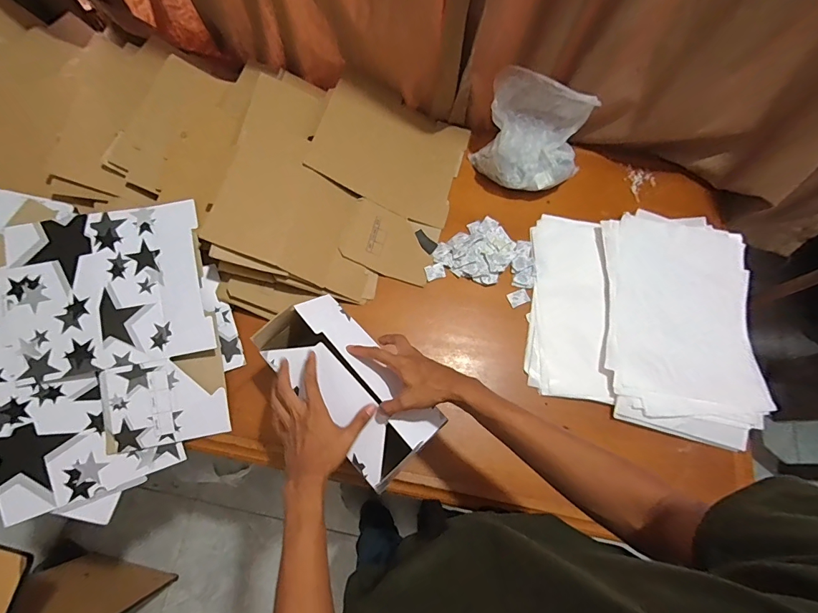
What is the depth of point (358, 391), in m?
0.572
